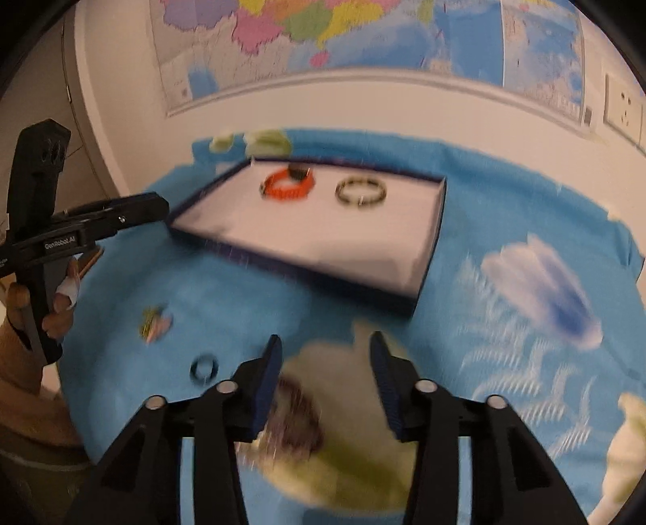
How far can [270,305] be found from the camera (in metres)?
0.19

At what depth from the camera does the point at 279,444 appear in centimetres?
12.1

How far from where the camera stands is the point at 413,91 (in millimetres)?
265

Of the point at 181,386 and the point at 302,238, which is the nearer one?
the point at 181,386

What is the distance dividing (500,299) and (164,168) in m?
0.97

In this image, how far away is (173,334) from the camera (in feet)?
0.59

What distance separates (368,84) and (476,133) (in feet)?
0.58

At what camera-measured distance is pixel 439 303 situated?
0.576ft

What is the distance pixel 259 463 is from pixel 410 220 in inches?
9.88

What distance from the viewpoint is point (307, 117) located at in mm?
372

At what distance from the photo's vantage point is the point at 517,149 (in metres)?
0.24

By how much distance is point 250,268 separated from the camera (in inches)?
8.73

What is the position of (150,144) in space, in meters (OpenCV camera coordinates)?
(-0.621, -0.482, 0.622)

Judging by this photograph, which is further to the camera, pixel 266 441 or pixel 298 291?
pixel 298 291

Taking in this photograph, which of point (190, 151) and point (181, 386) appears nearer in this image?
point (181, 386)

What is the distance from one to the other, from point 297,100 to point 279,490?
505mm

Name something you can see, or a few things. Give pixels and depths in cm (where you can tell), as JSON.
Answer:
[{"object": "small dark ring", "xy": [204, 368]}, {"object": "mottled bangle", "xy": [359, 192]}, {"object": "orange watch", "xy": [287, 185]}, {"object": "shallow dark-rimmed tray", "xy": [428, 259], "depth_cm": 17.3}]

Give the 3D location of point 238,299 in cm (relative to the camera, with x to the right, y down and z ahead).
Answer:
(-7.2, 1.7, 19.9)
